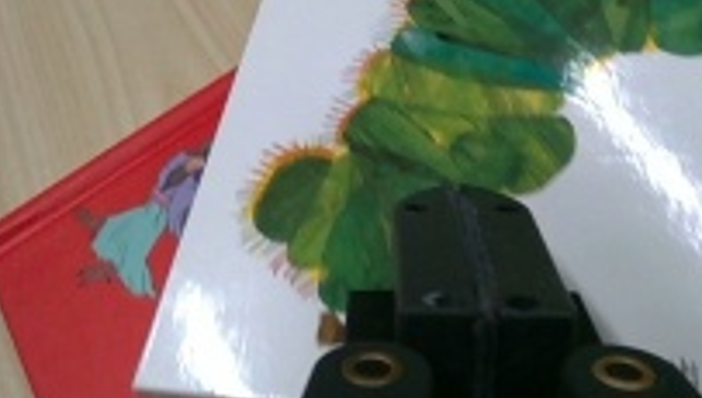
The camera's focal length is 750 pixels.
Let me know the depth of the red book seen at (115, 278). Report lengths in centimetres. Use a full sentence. In camera coordinates, the red book seen at (115, 278) has a depth of 15.4 centimetres.
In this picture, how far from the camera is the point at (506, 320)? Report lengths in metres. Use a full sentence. The distance between the lens and the point at (506, 320) is 0.073 metres.
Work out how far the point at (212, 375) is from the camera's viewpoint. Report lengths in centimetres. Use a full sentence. In camera coordinates, the point at (212, 375) has a depth of 13.2 centimetres.
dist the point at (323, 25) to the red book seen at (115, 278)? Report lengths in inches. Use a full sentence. The 3D distance between the point at (323, 25) and the red book seen at (115, 278) comes to 2.9 inches.
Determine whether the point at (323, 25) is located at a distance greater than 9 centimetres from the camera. yes
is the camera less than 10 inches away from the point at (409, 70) yes
